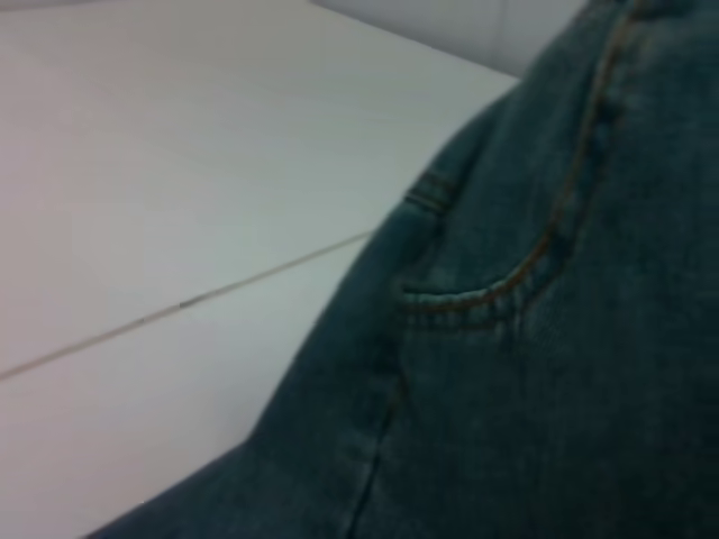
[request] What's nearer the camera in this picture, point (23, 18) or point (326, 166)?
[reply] Point (326, 166).
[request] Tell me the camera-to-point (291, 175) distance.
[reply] 49.2 cm.
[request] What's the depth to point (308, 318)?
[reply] 35.7 cm.
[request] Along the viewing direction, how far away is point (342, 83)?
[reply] 66.7 cm.
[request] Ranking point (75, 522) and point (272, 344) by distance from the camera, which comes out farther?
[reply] Point (272, 344).
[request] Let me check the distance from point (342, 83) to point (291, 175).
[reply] 21.2 cm.
